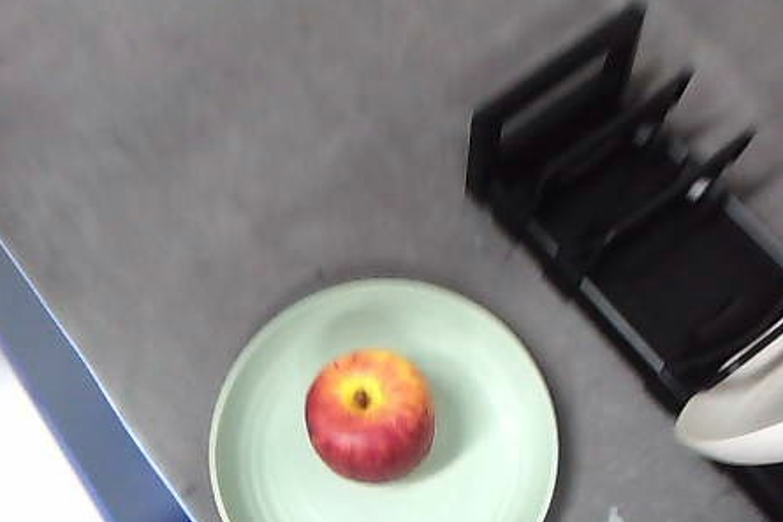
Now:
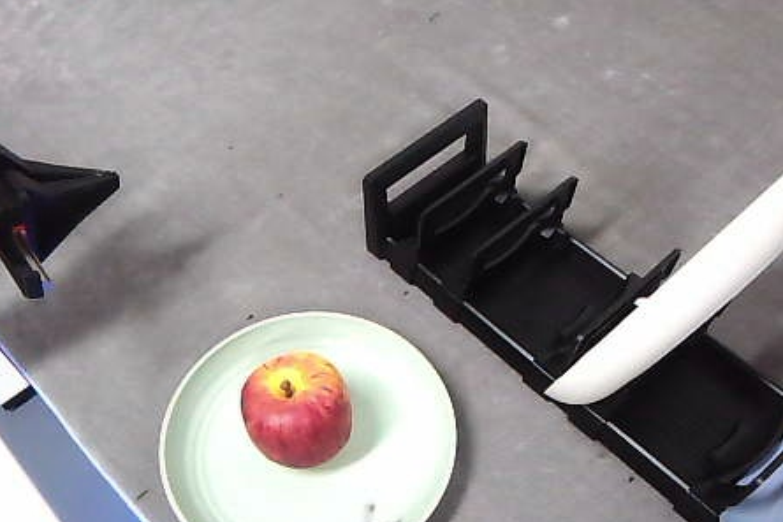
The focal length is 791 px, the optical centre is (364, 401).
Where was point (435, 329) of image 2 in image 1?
[542, 306]
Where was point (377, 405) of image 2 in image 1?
[465, 405]
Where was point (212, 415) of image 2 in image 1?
[270, 402]
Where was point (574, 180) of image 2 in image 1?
[745, 138]
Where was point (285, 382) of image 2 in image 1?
[360, 391]
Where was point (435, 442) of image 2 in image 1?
[532, 462]
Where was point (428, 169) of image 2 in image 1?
[553, 86]
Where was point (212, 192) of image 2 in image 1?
[280, 97]
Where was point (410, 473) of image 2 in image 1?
[498, 496]
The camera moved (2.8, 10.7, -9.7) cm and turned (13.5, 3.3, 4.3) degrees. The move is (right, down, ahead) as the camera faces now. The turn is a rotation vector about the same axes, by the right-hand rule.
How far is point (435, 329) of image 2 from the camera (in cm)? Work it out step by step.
In image 1: (542, 306)
Lens distortion: small
Corrected for the turn = (542, 306) rotated by (-13.5, -3.3, -4.3) degrees = (494, 482)
Parallax in y = 482 - 329 = 153 px
Pixels from centre = 482 - 401 = 81 px
Depth = (focal length × move down - pixels from centre × move ahead) / parallax = (791 × 10.7 - 81 × (-9.7)) / 153 = (8463.7 - (-785.7)) / 153 = 9249.4 / 153 = 60.5 cm
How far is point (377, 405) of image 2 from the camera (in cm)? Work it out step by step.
In image 1: (465, 405)
Lens distortion: small
Corrected for the turn = (465, 405) rotated by (-13.5, -3.3, -4.3) degrees = (428, 588)
Parallax in y = 588 - 405 = 183 px
Pixels from centre = 588 - 401 = 187 px
Depth = (focal length × move down - pixels from centre × move ahead) / parallax = (791 × 10.7 - 187 × (-9.7)) / 183 = (8463.7 - (-1813.9)) / 183 = 10277.6 / 183 = 56.2 cm
